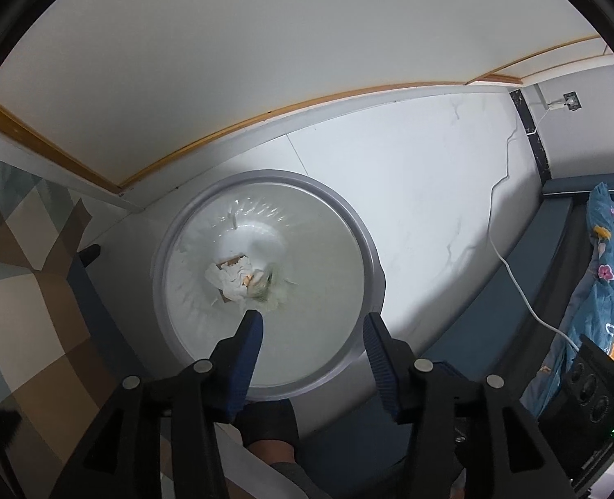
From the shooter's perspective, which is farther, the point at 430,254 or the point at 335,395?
the point at 430,254

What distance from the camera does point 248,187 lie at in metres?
0.198

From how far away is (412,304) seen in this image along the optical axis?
523 millimetres

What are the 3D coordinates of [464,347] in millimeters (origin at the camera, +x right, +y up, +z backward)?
(344, -212, -443)

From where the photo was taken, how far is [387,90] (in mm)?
364

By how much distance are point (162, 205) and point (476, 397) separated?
43.9cm

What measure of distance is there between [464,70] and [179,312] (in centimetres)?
64.9

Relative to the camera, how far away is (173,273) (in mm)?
185

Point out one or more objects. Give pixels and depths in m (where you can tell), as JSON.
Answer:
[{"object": "white cable", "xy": [519, 290]}, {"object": "checked brown cloth", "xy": [29, 280]}, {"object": "round grey trash bin", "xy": [369, 256], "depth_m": 0.236}]

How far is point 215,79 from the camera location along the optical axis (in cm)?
16.9

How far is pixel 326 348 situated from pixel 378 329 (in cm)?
14.6

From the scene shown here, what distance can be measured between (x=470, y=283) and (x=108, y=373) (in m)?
0.764

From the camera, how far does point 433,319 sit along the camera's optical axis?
1.789ft

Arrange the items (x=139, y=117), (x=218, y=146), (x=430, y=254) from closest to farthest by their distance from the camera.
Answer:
(x=139, y=117) < (x=218, y=146) < (x=430, y=254)

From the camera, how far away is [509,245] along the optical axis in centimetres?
67.6

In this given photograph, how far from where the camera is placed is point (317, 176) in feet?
1.473

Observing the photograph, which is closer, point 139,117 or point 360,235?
point 139,117

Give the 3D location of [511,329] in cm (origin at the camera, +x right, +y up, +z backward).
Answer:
(43.5, -16.7, -38.7)
